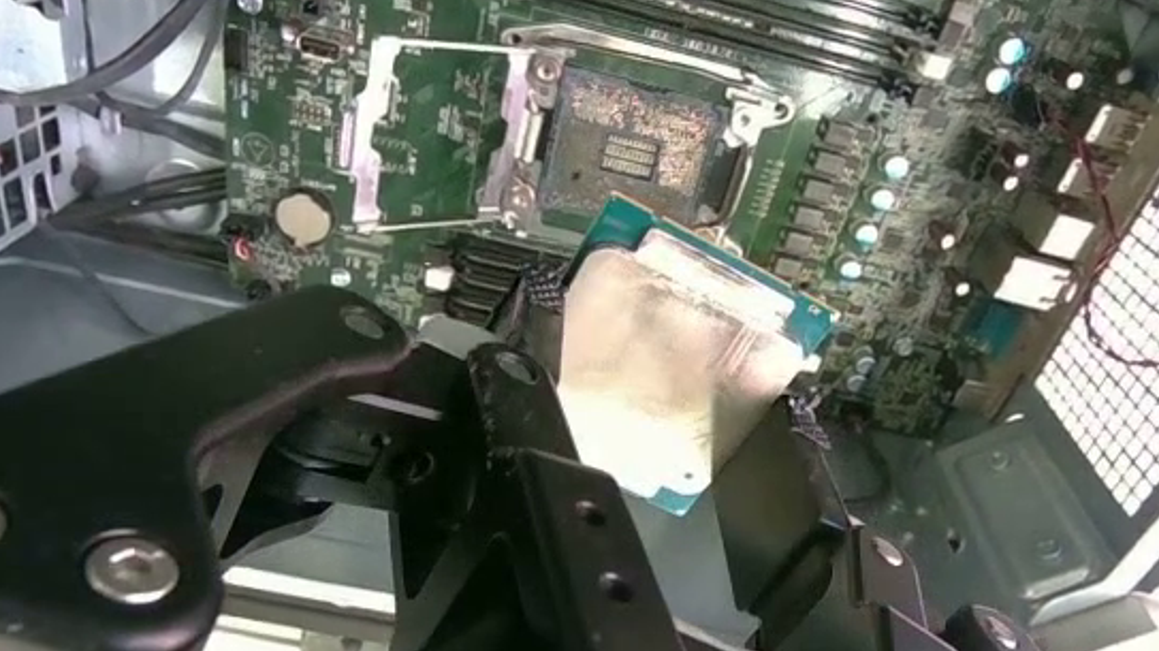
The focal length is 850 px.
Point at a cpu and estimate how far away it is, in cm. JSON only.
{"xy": [669, 376], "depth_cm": 14.7}
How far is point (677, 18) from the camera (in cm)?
27.6
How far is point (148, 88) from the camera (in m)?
0.307
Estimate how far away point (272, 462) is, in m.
0.099
